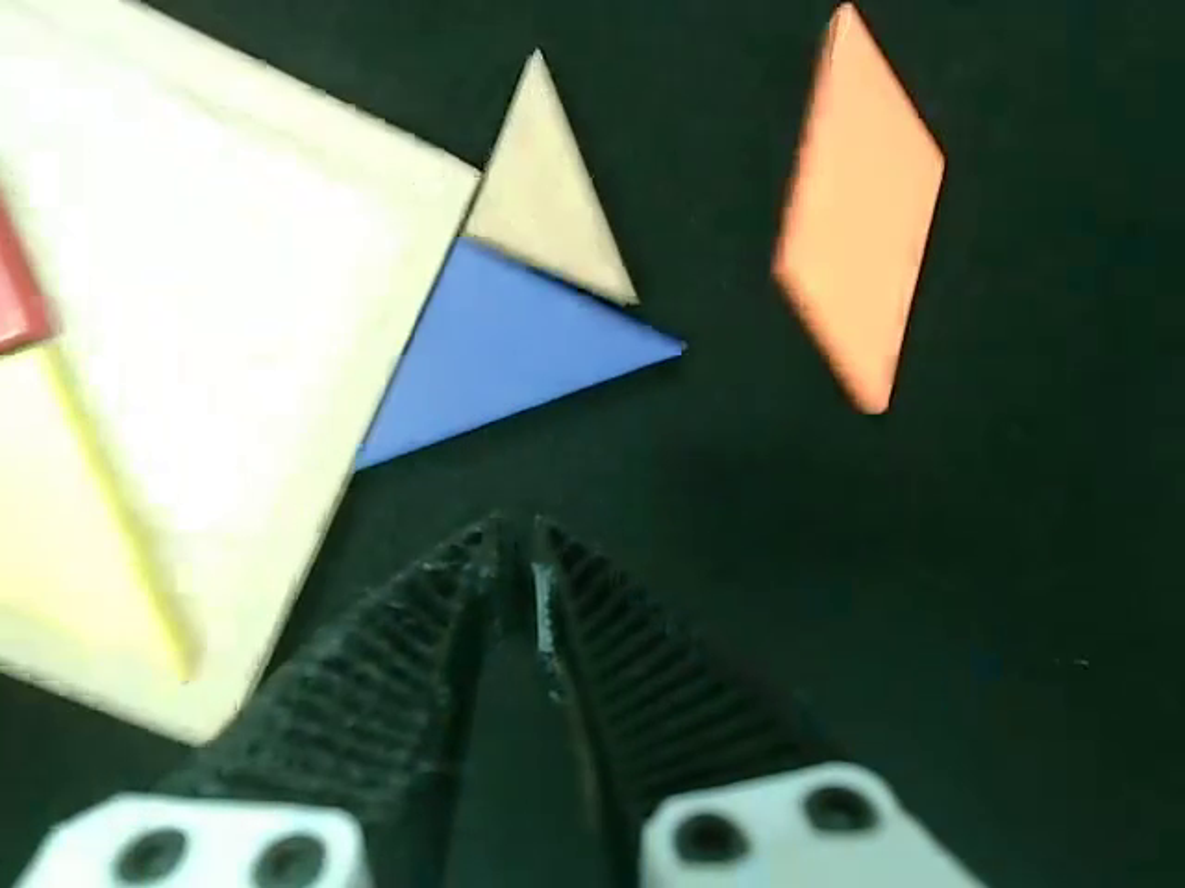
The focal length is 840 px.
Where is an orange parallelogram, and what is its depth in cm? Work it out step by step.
Pixel: (860, 208)
Opposite edges: (788, 192), (930, 225)
Size in pixels = sqrt((930 - 788)^2 + (225 - 192)^2) = 146 px
True size: about 2.9 cm
Distance from the camera = focal length * true size / size in pixels = 840 * 2.9 / 146 = 16.7 cm
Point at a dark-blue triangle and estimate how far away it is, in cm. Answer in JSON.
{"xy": [508, 352], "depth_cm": 16.1}
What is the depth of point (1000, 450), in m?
0.18
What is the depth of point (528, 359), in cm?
16.1
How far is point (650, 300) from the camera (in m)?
0.17
